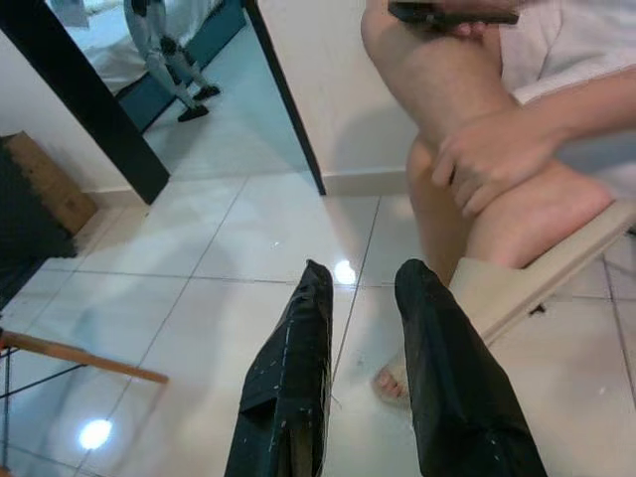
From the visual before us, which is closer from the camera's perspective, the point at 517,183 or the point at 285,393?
the point at 285,393

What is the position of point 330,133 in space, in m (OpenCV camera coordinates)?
(0.026, -0.265, 1.029)

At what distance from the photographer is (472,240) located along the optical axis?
1.279 ft

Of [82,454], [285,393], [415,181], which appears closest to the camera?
[285,393]

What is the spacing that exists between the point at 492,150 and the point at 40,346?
0.863 m

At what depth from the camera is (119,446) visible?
868 millimetres

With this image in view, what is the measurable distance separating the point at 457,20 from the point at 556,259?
0.915 feet

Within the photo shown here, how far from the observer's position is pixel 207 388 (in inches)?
35.25

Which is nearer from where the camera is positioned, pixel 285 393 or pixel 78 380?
pixel 285 393

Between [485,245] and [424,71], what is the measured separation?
0.215 meters

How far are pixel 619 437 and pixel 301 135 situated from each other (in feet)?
2.888

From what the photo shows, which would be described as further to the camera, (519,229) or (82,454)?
(82,454)

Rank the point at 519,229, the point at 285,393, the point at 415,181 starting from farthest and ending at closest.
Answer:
the point at 415,181 > the point at 519,229 > the point at 285,393

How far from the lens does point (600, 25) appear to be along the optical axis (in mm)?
494

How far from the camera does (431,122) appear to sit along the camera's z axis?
1.492 feet

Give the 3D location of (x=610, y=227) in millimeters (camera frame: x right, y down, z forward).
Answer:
(243, -9, 334)

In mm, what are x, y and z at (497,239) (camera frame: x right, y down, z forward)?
(161, 2, 364)

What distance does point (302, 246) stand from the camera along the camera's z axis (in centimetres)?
107.5

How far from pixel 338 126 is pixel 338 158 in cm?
9.9

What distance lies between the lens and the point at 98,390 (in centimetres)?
96.8

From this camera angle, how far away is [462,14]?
1.426 ft

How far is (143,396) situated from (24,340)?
0.283m

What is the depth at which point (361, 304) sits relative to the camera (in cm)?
90.6
